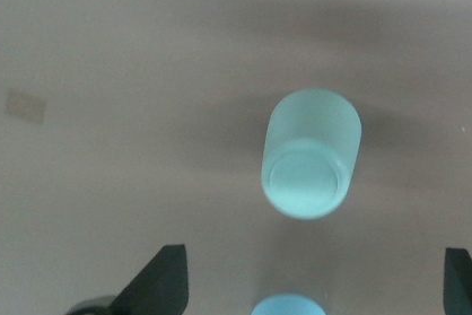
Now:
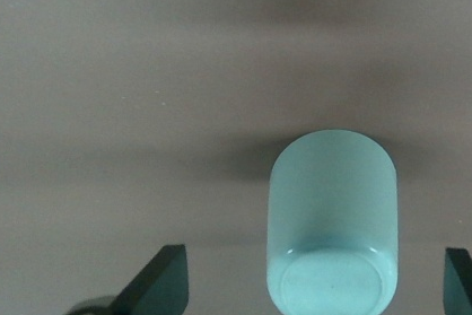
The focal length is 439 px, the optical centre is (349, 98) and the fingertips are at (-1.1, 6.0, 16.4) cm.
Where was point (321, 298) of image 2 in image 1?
[297, 189]
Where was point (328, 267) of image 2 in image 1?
[303, 166]
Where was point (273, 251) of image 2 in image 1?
[267, 152]
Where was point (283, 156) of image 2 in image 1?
[279, 104]
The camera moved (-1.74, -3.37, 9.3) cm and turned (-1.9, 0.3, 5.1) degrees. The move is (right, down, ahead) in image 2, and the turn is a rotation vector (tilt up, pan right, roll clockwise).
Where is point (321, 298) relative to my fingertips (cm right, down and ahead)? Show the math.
Match in image 1: (297, 189)
Lens distortion: small
Corrected for the turn = (297, 189) rotated by (1.9, -0.3, -5.1) degrees = (303, 178)
Parallax in y = 178 − 298 = -120 px
Pixels from centre = 178 − 98 = 80 px
Depth = (focal length × move down − pixels from centre × move ahead) / parallax = (439 × (-3.37) − 80 × 9.3) / (-120) = (-1479.43 − 744) / (-120) = -2223.43 / (-120) = 18.5 cm
Right of the camera = (x − centre x) × depth / focal length = (321 − 349) × 18.5 / 439 = -1.2 cm
Down from the camera = (y − centre y) × depth / focal length = (298 − 98) × 18.5 / 439 = 8.4 cm
Offset = (right, down, depth) − fingertips = (-1.2, 8.4, 18.5) − (-1.1, 6.0, 16.4) = (-0.1, 2.4, 2.1) cm
Between the fingers? no
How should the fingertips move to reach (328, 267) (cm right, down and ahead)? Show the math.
Match in image 1: (303, 166)
Lens distortion: small
Corrected for the turn = (303, 166) rotated by (1.9, -0.3, -5.1) degrees = (306, 155)
Parallax in y = 155 − 267 = -112 px
Pixels from centre = 155 − 98 = 57 px
Depth = (focal length × move down − pixels from centre × move ahead) / parallax = (439 × (-3.37) − 57 × 9.3) / (-112) = (-1479.43 − 530.1) / (-112) = -2009.53 / (-112) = 17.9 cm
Right of the camera = (x − centre x) × depth / focal length = (328 − 349) × 17.9 / 439 = -0.9 cm
Down from the camera = (y − centre y) × depth / focal length = (267 − 98) × 17.9 / 439 = 6.9 cm
Offset = (right, down, depth) − fingertips = (-0.9, 6.9, 17.9) − (-1.1, 6.0, 16.4) = (0.2, 0.9, 1.5) cm
Between the fingers? maybe
